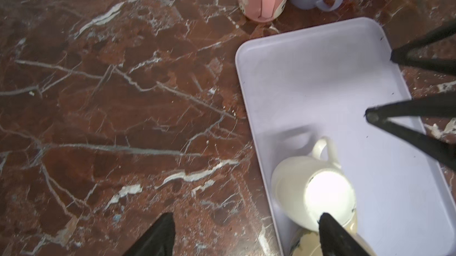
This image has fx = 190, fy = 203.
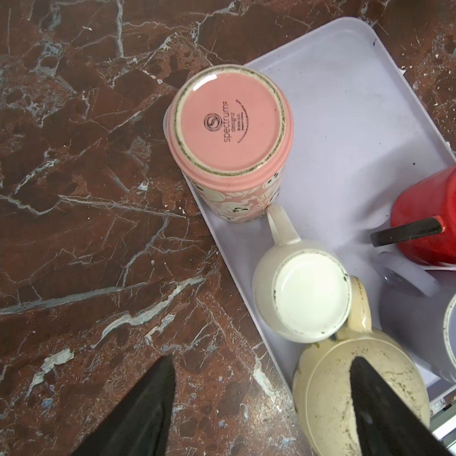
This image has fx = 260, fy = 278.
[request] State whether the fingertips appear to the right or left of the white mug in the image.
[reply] Left.
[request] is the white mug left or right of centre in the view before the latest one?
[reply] Right.
